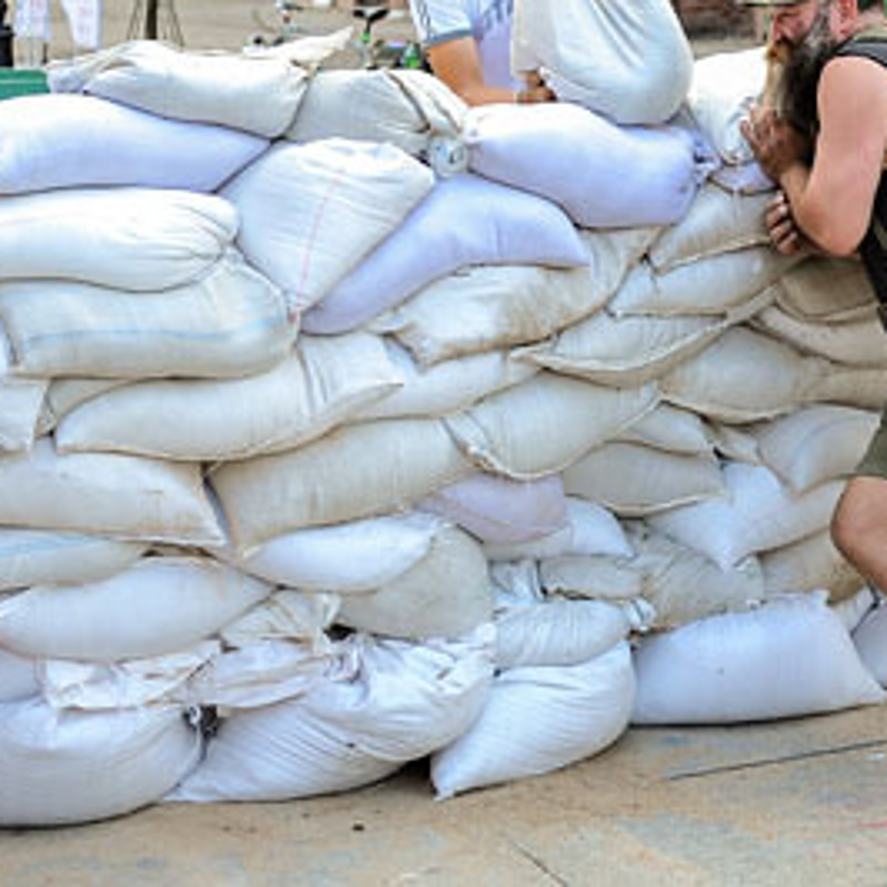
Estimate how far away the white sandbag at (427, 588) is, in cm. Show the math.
Opposite edges: (339, 625), (467, 534)
Physical span ≈ 29.4 cm
Apparent span = sqrt((467 - 339)^2 + (625 - 534)^2) = 157 px
Focal length ≈ 2520 px
Depth = focal length * physical span / apparent span = 2520 * 29.4 / 157 = 471.9 cm
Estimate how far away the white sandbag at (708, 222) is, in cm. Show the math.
Opposite edges: (646, 254), (763, 223)
Physical span ≈ 24.2 cm
Apparent span = sqrt((763 - 646)^2 + (254 - 223)^2) = 121 px
Depth = focal length * physical span / apparent span = 2520 * 24.2 / 121 = 504.0 cm
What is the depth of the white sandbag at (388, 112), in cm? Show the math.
Opposite edges: (300, 103), (466, 123)
Physical span ≈ 31.8 cm
Apparent span = sqrt((466 - 300)^2 + (123 - 103)^2) = 167 px
Depth = focal length * physical span / apparent span = 2520 * 31.8 / 167 = 479.9 cm
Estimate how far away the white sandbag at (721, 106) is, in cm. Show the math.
Opposite edges: (750, 48), (726, 164)
Physical span ≈ 24.3 cm
Apparent span = sqrt((750 - 726)^2 + (164 - 48)^2) = 118 px
Depth = focal length * physical span / apparent span = 2520 * 24.3 / 118 = 518.9 cm
